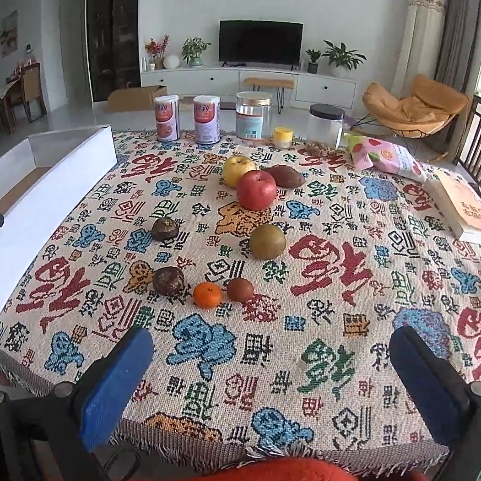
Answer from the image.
Which is farther out, the red apple near (256, 187) or the snack bag?
The snack bag.

Looking at the red apple near (256, 187), how wide is it, in meters?
0.065 m.

